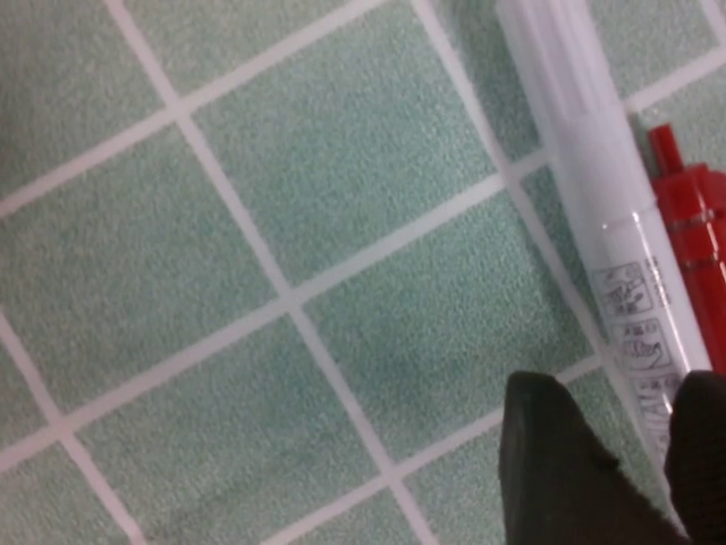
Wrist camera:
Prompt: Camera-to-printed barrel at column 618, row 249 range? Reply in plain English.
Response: Close to 0.121 meters.

